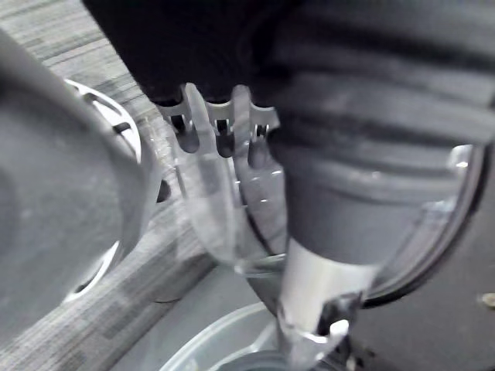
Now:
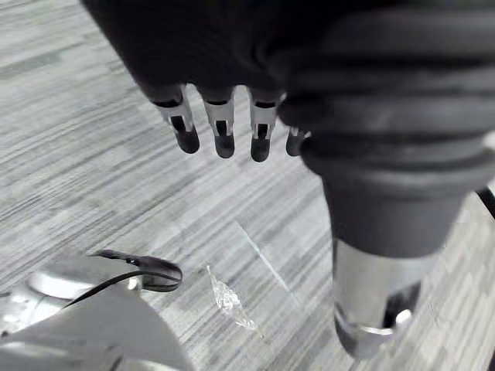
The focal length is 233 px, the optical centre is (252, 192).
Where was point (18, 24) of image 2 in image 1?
out of view
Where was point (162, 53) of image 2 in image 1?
on the gripper
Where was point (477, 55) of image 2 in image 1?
on the gripper
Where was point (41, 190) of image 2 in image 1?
out of view
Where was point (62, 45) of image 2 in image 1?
out of view
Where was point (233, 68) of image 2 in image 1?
on the gripper
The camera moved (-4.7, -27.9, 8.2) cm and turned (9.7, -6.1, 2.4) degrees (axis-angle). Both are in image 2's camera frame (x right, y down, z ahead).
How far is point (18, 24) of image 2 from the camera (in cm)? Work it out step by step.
In image 1: out of view, so can't triangulate
Depth ≈ 53.2 cm
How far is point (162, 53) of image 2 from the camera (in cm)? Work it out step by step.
In image 1: it moves with the camera, so can't triangulate
Depth ≈ 6.8 cm
